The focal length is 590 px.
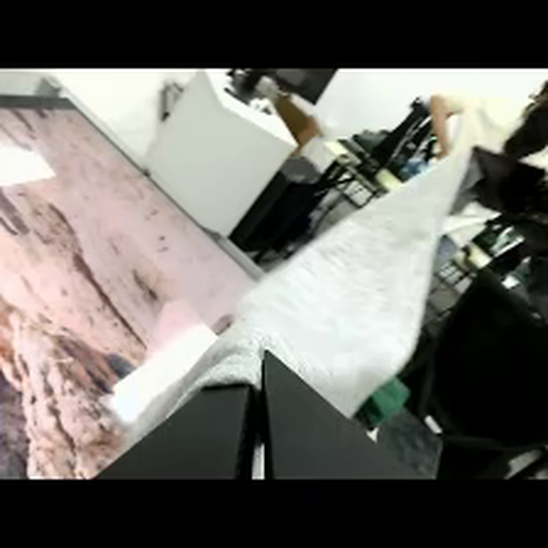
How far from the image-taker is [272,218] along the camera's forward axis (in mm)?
3155

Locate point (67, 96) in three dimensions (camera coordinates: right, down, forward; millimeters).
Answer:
(-441, -440, 1380)

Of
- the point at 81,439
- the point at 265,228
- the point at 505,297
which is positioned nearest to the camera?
the point at 81,439

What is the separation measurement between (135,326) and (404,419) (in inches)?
26.04

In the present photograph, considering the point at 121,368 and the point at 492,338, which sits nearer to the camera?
the point at 121,368

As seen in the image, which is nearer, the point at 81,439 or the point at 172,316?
the point at 81,439

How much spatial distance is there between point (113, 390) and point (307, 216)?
254.3 centimetres

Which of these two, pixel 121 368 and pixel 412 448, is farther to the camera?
pixel 412 448

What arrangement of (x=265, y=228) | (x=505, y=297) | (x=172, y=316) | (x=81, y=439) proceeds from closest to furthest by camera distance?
(x=81, y=439)
(x=172, y=316)
(x=505, y=297)
(x=265, y=228)

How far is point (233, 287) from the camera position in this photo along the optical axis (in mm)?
1263

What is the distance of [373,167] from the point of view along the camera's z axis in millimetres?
2673

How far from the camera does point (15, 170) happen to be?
105.4cm

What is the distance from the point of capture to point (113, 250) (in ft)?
3.54

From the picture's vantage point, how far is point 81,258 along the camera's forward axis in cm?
100.6

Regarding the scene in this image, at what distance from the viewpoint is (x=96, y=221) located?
1.11 meters

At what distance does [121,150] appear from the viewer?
4.488ft

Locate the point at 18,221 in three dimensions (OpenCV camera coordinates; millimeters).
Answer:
(-388, -102, 963)

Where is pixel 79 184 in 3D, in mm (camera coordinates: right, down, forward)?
(-346, -195, 1158)

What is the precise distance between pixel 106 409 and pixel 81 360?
0.282ft

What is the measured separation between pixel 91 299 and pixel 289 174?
2165 mm

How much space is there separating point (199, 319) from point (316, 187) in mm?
2107

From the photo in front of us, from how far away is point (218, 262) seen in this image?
1296 millimetres

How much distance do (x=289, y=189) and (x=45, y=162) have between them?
1984 millimetres
